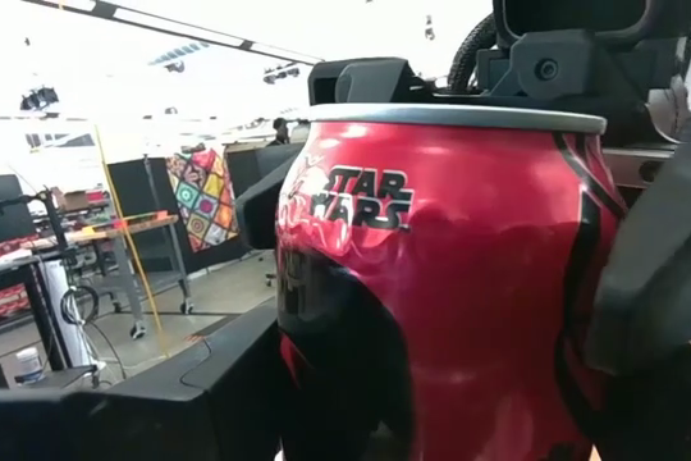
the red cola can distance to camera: 60 mm
